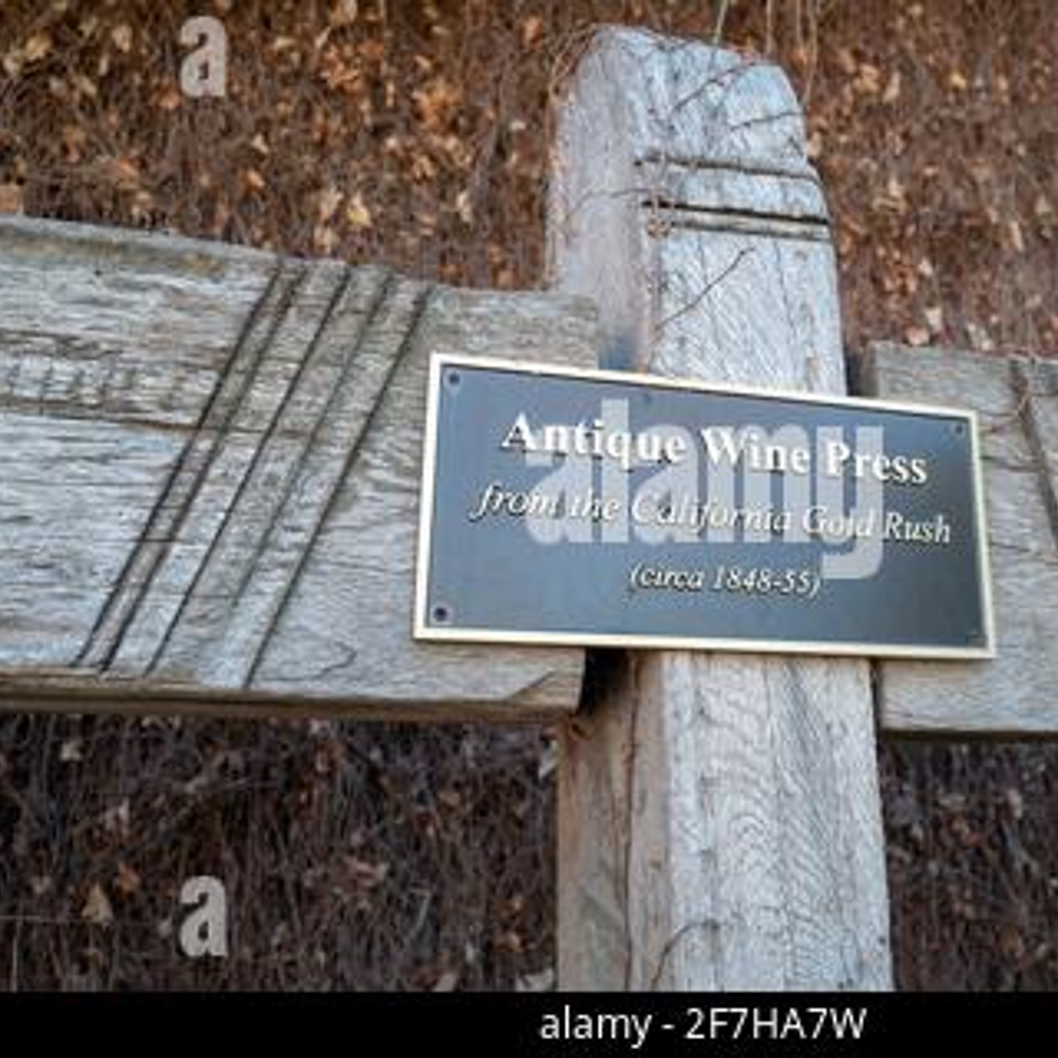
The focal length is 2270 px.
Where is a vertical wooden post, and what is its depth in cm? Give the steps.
Pixel: (682, 732)
Edges: (682, 44), (735, 983)
Size in the image = sqrt((735 - 682)^2 + (983 - 44)^2) = 940 px
Actual size ≈ 53.4 cm
Distance = focal length * actual size / size in the image = 2270 * 53.4 / 940 = 129.0 cm
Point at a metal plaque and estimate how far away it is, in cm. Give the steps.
Pixel: (699, 517)
Edges: (428, 490), (983, 543)
Size in the image = sqrt((983 - 428)^2 + (543 - 490)^2) = 558 px
Actual size ≈ 31.4 cm
Distance = focal length * actual size / size in the image = 2270 * 31.4 / 558 = 127.7 cm
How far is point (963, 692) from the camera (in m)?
1.326
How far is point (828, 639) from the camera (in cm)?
128.8
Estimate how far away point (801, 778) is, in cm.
126.4
